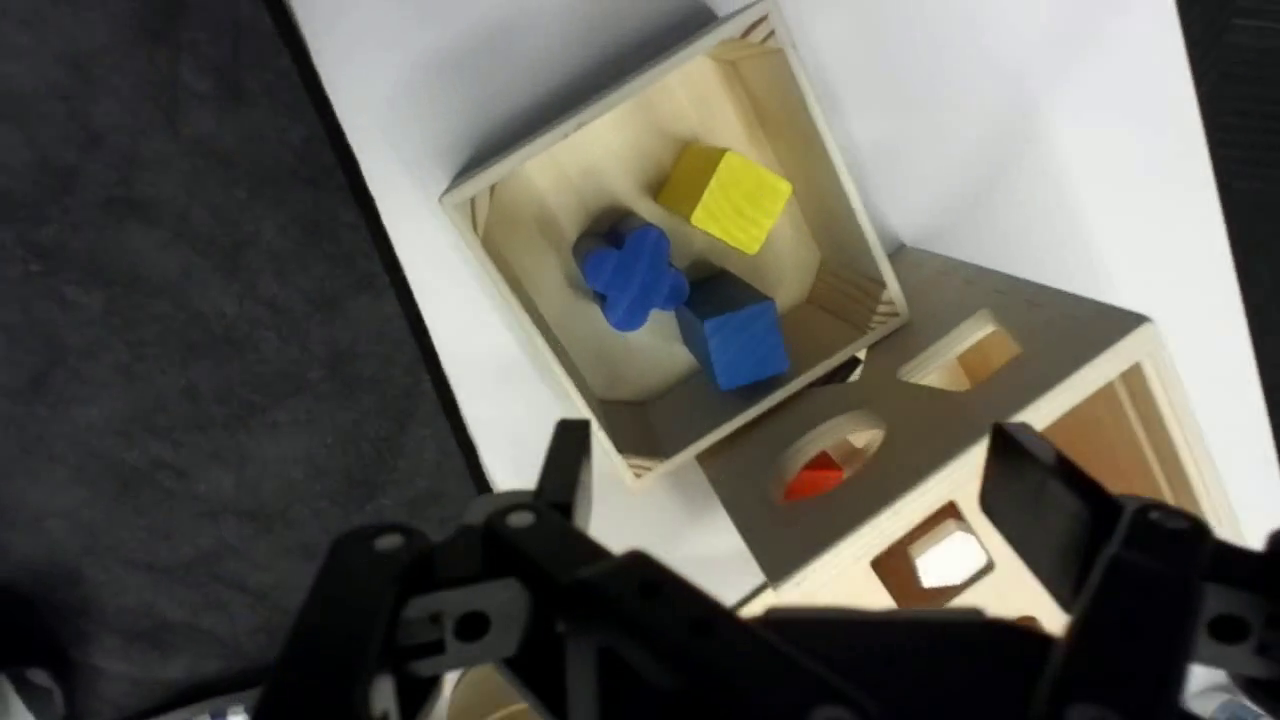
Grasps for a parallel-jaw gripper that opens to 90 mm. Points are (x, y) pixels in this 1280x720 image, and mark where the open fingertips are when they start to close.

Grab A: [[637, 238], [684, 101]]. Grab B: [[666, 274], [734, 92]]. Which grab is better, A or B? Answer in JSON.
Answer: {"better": "B", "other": "blocked"}

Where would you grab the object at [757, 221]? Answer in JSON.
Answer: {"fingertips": [[692, 259], [745, 128]]}

